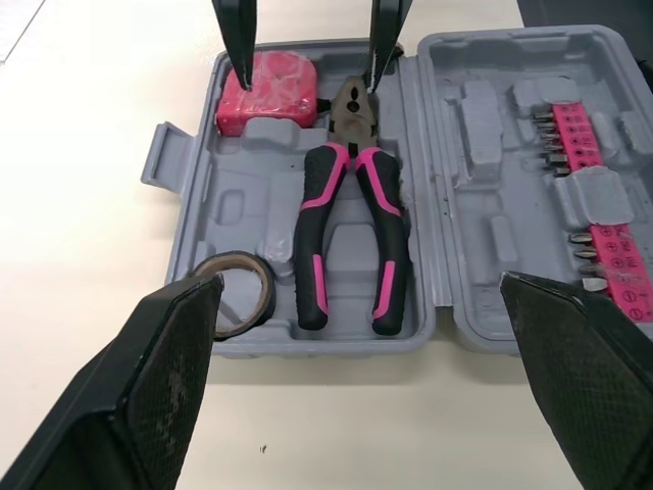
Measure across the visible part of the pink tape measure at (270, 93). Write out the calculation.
True size: about 5.8 cm
Edge pixels: (222, 93), (316, 93)
Size in the image = 316 - 222 = 94 px
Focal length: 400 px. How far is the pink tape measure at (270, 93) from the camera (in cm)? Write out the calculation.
Depth = focal length * true size / size in the image = 400 * 5.8 / 94 = 24.7 cm
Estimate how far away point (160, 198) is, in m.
0.23
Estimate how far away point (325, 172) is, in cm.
20.5
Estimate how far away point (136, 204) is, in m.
0.23
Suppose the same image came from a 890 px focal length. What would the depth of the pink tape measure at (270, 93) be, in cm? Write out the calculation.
Depth = focal length * true size / size in the image = 890 * 5.8 / 94 = 54.9 cm
